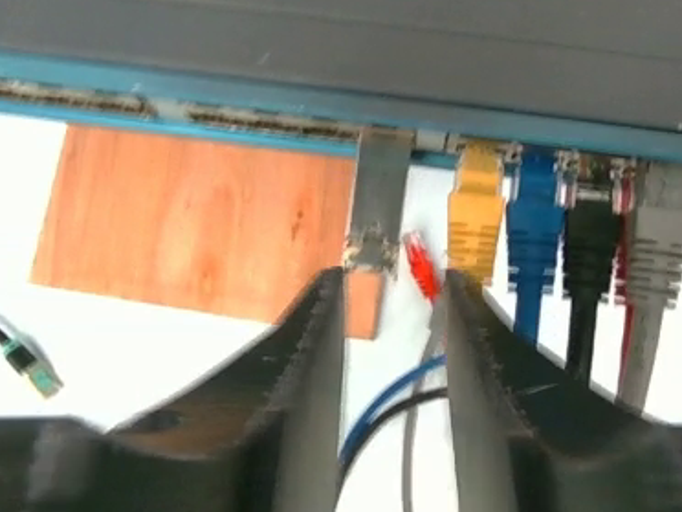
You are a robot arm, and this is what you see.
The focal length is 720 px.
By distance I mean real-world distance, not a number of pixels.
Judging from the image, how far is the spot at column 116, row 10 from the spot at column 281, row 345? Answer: 0.106 metres
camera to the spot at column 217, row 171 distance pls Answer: 0.457 metres
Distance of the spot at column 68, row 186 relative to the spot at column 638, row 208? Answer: 0.381 metres
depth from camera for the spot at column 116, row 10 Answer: 0.167 metres
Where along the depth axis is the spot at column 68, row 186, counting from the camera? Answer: 0.467 metres
